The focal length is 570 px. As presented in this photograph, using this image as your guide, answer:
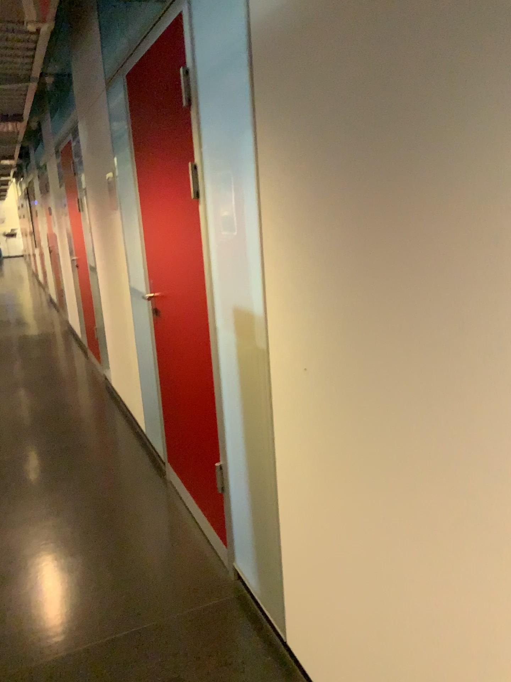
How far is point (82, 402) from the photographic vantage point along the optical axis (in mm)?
4527

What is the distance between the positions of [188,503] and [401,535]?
1824 mm

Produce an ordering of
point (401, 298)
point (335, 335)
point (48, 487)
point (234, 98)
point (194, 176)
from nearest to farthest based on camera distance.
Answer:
point (401, 298) < point (335, 335) < point (234, 98) < point (194, 176) < point (48, 487)

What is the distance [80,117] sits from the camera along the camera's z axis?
3545 mm

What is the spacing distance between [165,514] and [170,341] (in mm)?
845

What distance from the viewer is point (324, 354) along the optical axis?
134 centimetres

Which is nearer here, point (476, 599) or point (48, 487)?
point (476, 599)

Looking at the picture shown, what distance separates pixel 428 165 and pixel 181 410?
2.01 metres

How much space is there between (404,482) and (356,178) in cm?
60

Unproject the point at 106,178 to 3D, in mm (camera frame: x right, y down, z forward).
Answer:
(-960, -1006, 3678)

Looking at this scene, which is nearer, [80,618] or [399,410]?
[399,410]

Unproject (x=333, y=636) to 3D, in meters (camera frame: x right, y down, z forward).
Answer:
(0.21, 0.81, 1.51)

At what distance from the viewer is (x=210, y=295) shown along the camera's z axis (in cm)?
210

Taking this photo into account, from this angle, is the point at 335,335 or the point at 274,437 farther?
the point at 274,437

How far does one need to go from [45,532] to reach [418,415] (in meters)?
2.24

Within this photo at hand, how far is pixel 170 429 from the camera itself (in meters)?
2.91

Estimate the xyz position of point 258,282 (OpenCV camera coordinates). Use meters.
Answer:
(0.01, -0.15, 1.66)

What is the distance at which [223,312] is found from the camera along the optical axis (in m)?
1.98

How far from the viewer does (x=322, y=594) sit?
1536 mm

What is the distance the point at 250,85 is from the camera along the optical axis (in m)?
1.52

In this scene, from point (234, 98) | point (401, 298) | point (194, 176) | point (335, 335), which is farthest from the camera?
point (194, 176)

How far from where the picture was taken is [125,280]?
3809mm

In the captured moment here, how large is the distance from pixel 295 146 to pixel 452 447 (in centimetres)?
77
